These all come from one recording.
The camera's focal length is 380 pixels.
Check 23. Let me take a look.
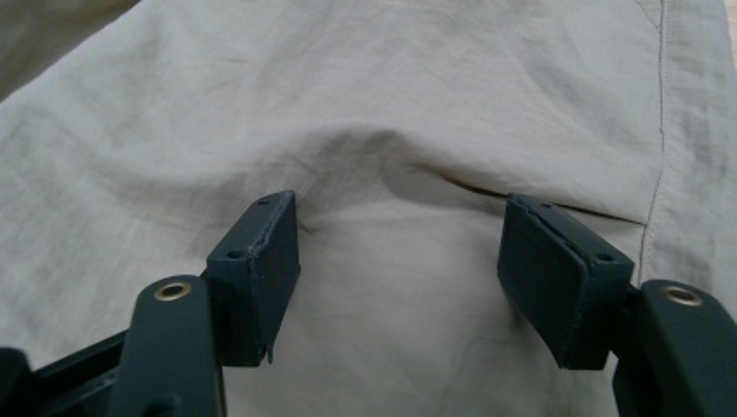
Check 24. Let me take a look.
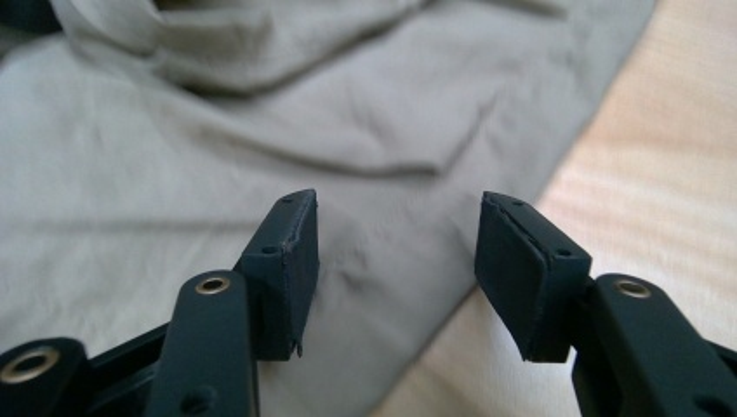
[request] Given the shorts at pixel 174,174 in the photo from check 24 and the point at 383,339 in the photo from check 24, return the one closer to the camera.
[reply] the point at 383,339 in the photo from check 24
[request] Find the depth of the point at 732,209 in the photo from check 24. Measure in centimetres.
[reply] about 12.1 centimeters
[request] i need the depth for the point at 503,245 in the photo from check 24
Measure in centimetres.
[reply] about 8.4 centimeters
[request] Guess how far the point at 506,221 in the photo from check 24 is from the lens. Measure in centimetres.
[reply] about 8.3 centimeters
